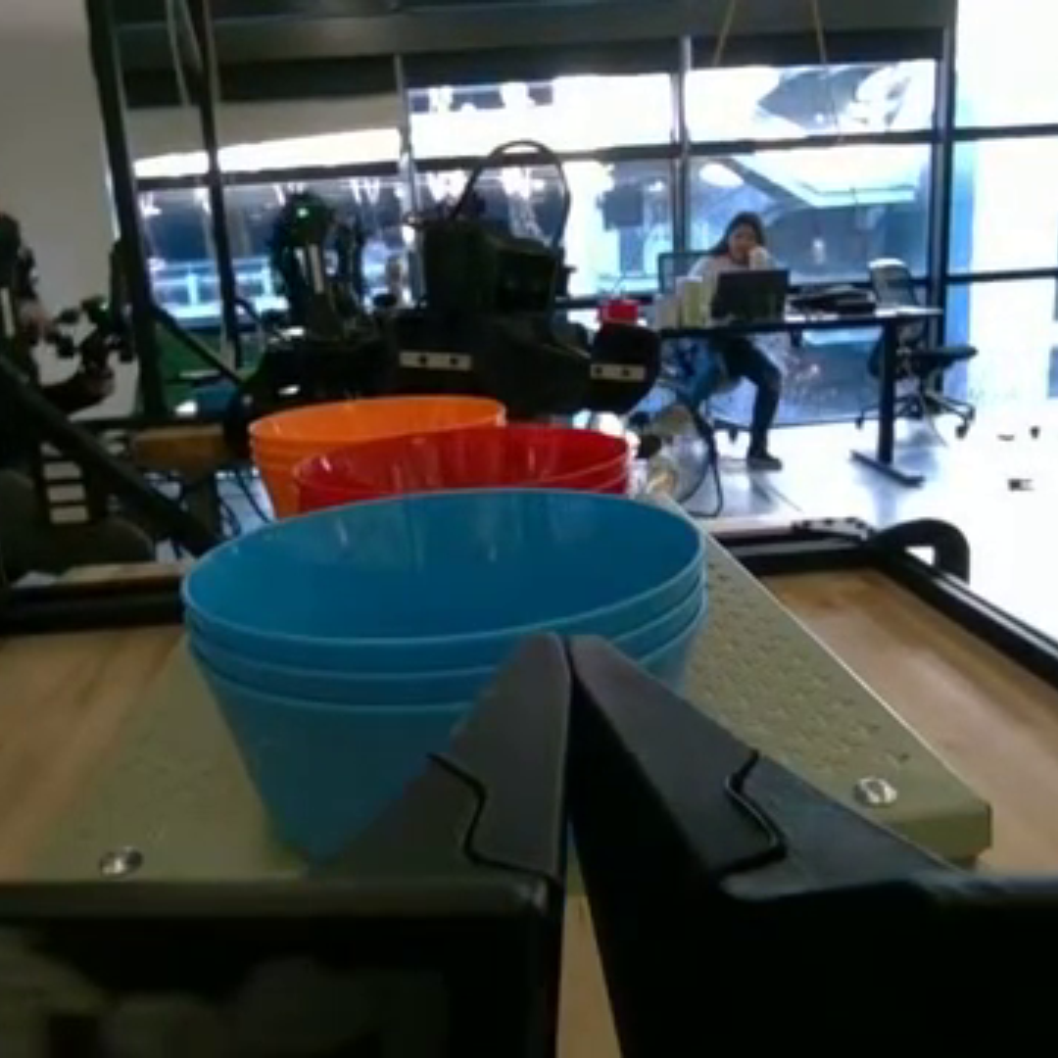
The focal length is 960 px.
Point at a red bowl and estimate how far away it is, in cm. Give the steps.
Pixel: (492, 456)
Opposite edges: (295, 475), (626, 453)
Size in the image = sqrt((626 - 295)^2 + (475 - 453)^2) = 332 px
Actual size ≈ 12.2 cm
Distance = focal length * actual size / size in the image = 960 * 12.2 / 332 = 35.3 cm
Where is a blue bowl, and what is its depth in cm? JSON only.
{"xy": [395, 586], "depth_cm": 27.4}
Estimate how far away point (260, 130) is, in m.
4.864
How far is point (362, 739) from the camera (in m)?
0.182
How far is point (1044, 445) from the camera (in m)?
4.747
